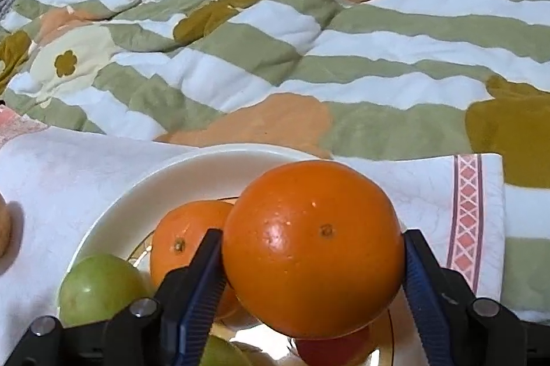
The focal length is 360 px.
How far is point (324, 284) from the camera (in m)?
0.091
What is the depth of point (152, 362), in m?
0.063
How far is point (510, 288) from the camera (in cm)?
27.4
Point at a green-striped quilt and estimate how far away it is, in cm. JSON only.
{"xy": [392, 33], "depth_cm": 55.3}
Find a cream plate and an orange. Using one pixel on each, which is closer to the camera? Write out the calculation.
Cream plate: at (214, 172), depth ~ 19.5 cm
Orange: at (311, 235), depth ~ 9.5 cm
Comparison: 9.5 < 19.5
Closer to the camera: orange
